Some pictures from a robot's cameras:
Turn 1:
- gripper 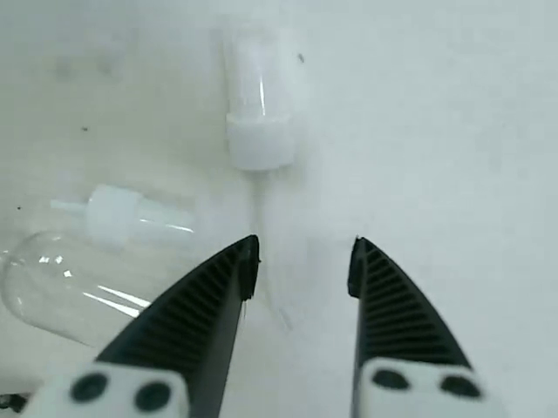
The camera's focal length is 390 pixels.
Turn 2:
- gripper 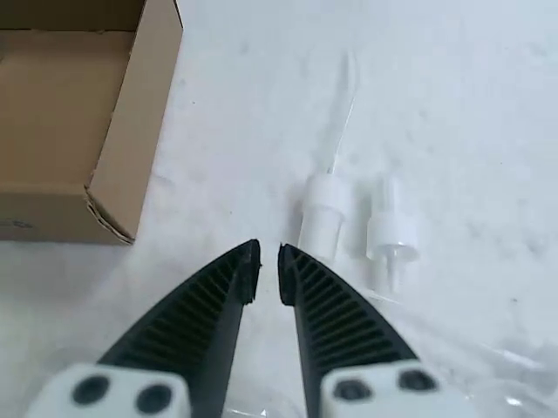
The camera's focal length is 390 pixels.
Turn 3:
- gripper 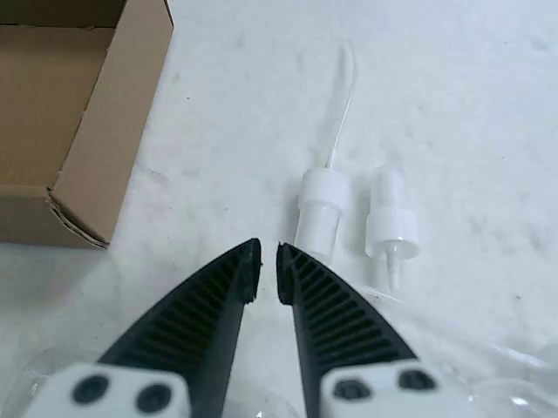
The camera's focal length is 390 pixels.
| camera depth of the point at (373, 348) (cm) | 9 |
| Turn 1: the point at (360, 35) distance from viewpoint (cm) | 13 |
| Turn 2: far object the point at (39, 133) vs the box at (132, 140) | point at (39, 133) |
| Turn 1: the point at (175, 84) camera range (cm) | 14 |
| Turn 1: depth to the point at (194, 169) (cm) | 15 |
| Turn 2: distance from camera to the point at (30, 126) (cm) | 23 |
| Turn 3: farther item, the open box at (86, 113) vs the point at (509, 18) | point at (509, 18) |
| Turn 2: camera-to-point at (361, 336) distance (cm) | 9 |
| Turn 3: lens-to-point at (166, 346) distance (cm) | 9 |
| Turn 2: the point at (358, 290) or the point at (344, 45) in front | point at (358, 290) |
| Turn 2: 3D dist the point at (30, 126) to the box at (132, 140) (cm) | 9 |
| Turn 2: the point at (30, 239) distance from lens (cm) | 19 |
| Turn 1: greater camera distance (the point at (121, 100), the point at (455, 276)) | point at (455, 276) |
